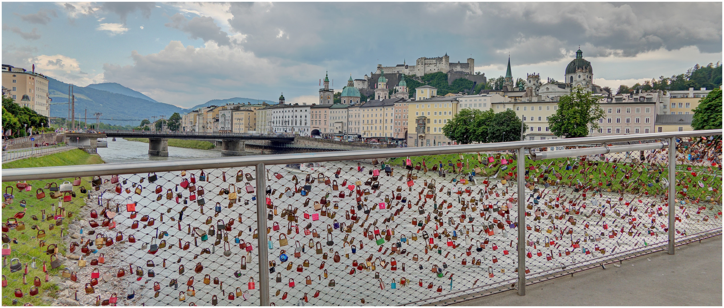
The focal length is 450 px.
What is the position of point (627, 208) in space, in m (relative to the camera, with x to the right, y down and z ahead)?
(1.93, 0.40, 3.27)

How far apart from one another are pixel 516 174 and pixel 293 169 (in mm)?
1252

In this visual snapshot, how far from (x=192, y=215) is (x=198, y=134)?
47.2 metres

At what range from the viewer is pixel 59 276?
2359 mm

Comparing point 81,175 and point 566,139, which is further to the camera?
point 566,139

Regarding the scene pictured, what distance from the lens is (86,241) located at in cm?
188

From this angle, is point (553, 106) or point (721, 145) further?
point (553, 106)

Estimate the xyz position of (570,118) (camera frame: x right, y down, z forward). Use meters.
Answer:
(18.84, -3.23, 40.69)

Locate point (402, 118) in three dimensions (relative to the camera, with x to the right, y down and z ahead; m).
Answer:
(6.73, -5.94, 75.44)

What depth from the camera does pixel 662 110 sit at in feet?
193

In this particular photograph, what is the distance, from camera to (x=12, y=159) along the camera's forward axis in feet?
66.8

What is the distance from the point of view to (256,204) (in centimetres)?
186

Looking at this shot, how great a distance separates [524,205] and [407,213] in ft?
2.18

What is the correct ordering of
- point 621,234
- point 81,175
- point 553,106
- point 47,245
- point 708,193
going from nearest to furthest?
1. point 81,175
2. point 47,245
3. point 621,234
4. point 708,193
5. point 553,106

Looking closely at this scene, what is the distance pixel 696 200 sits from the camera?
365 centimetres

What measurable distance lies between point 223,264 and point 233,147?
5596 centimetres

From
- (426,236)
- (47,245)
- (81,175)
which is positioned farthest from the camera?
(426,236)

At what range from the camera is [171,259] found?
7570mm

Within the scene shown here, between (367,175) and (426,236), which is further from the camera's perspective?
(426,236)

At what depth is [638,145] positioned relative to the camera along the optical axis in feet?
10.1

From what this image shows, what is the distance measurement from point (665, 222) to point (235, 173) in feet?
10.8

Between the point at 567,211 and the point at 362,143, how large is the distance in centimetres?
4918

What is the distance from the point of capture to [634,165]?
10.7ft
